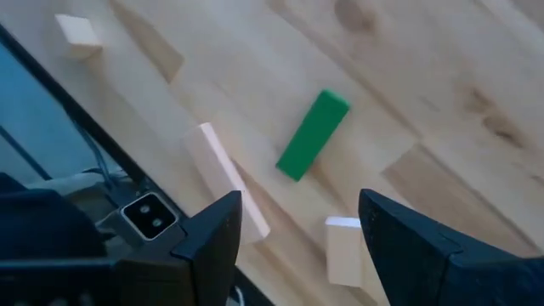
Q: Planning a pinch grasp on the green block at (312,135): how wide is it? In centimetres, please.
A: 2.4 cm
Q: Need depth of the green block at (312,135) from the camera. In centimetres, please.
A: Around 21.6 cm.
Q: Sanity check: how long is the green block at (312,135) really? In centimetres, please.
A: About 7.6 cm.
